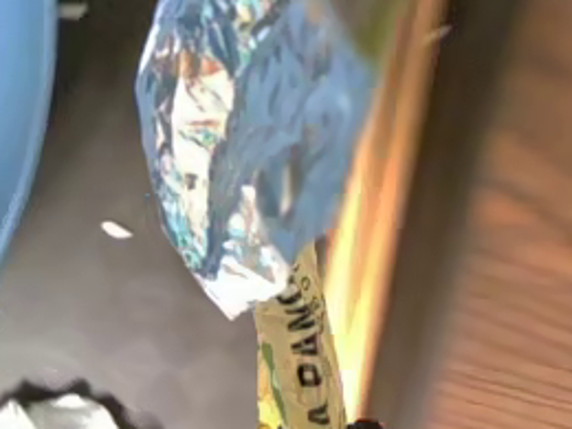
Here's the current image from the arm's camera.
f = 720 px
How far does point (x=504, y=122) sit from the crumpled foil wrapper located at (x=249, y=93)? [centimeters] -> 13.8 cm
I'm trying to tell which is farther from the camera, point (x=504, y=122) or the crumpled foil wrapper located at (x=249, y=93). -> point (x=504, y=122)
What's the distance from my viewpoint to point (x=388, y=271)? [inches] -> 7.4 in
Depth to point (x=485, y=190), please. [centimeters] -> 19.8 cm
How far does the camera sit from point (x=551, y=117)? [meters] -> 0.201 m
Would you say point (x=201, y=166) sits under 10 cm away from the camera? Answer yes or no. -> yes
